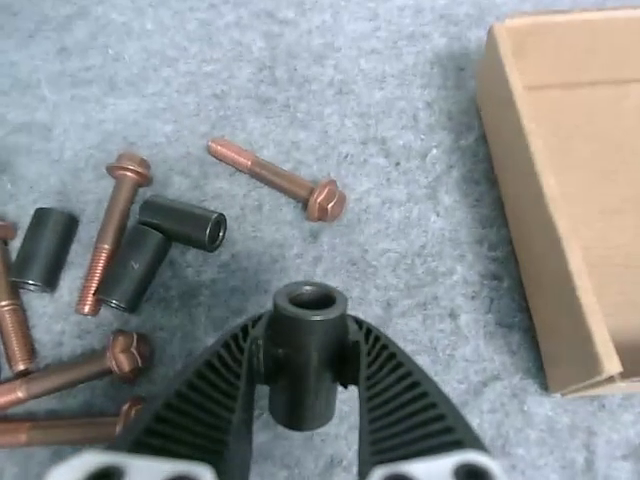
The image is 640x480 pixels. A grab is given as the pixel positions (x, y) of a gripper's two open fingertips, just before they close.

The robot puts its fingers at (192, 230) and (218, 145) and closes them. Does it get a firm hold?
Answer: No

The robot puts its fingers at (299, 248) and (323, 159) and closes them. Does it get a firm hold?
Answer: Yes

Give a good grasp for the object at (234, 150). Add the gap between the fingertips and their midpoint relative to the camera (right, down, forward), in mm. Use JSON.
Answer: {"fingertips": [[265, 251], [322, 147]], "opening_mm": 59, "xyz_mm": [-17, -20, 203]}

